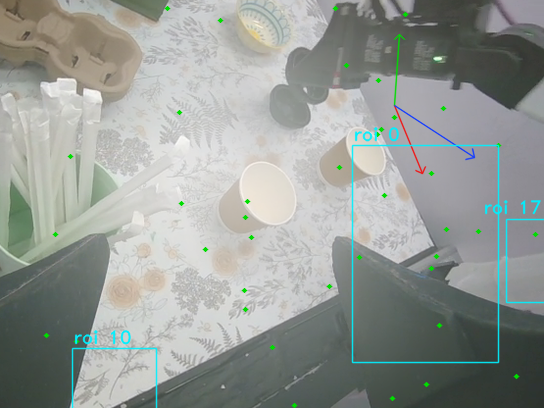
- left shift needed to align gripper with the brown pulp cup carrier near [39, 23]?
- yes
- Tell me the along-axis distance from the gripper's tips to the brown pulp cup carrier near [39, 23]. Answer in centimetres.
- 36.7 cm
